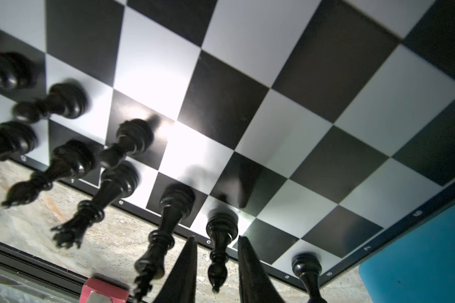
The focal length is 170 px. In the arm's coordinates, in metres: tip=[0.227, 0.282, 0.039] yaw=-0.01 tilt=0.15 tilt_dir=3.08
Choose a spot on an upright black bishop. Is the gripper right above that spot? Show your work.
Upright black bishop: pixel (222, 222)
Spot straight below the gripper: (214, 246)
Gap right in the image ~ 0.003 m
Gap up in the image ~ 0.004 m
Image right, in the arm's axes = (cos(yaw), sin(yaw)) = (cos(-0.01), sin(-0.01)) = (1.000, -0.010)
Image up, in the arm's axes = (-sin(yaw), cos(yaw)) = (0.010, 1.000)
Move = gap right * image right + gap up * image up = 0.003 * (1.000, -0.010) + 0.004 * (0.010, 1.000) = (0.003, 0.004) m
New position = tip + move = (0.227, 0.282) + (0.003, 0.004) = (0.230, 0.286) m
Distance to move = sqrt(0.003**2 + 0.004**2) = 0.005 m
Lined up (within 0.02 m)? 0.005 < 0.02, so yes
